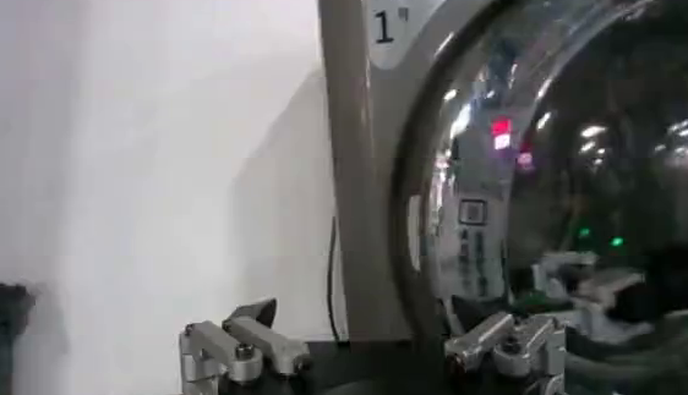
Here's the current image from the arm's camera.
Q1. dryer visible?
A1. Yep.

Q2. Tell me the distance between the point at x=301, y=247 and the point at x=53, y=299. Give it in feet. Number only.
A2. 2.7

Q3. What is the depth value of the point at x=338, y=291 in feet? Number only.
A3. 4.3

